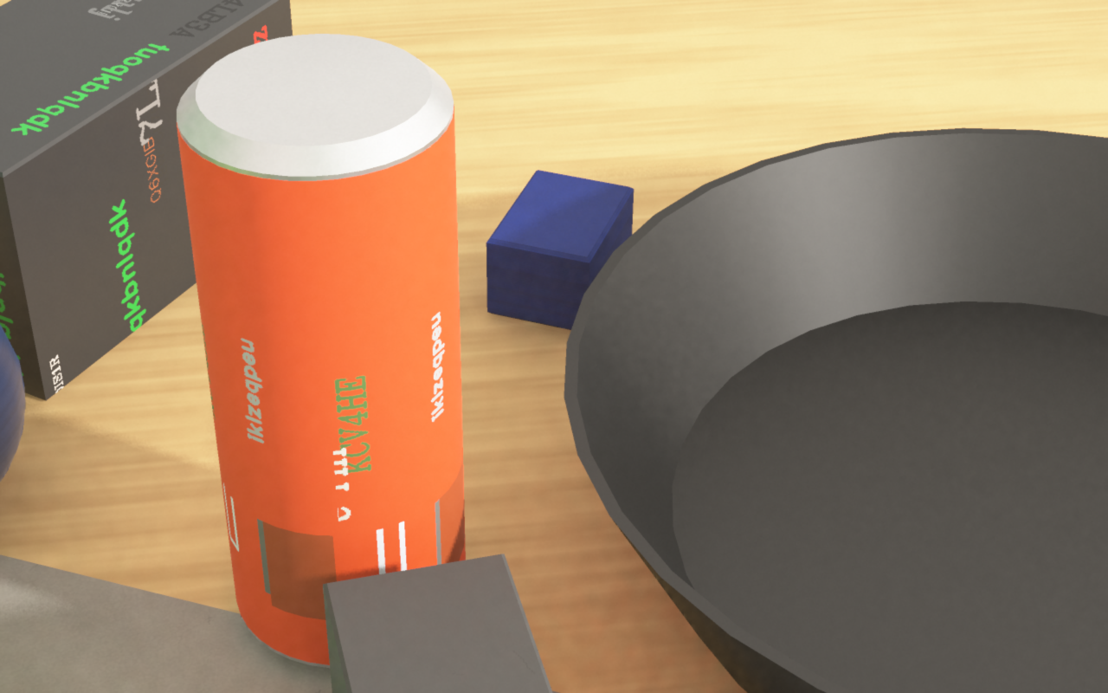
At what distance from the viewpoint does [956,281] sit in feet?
1.726

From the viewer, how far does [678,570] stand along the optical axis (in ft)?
1.387

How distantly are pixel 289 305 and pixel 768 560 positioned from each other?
145 millimetres

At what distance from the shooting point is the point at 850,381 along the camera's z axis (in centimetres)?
49.6

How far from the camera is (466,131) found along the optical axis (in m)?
0.613

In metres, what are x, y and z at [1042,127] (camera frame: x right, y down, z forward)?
(0.163, -0.073, 0.618)

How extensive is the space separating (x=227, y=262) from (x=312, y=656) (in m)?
0.101

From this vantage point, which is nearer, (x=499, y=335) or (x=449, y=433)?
(x=449, y=433)

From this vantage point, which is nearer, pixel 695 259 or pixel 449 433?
pixel 449 433

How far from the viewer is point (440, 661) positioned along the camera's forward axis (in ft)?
1.166

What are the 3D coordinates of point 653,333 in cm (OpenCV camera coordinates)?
(2.5, -0.3, 47.3)

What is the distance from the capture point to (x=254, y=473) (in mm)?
382

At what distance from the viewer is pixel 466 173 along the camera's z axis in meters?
0.590

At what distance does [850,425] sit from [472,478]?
99mm

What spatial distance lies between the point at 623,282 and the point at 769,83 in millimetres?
198

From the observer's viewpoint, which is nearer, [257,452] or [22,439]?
[257,452]

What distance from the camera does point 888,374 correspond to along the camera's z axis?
499 millimetres

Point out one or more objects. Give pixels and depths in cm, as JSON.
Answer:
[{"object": "block", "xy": [555, 246], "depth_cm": 51.0}]
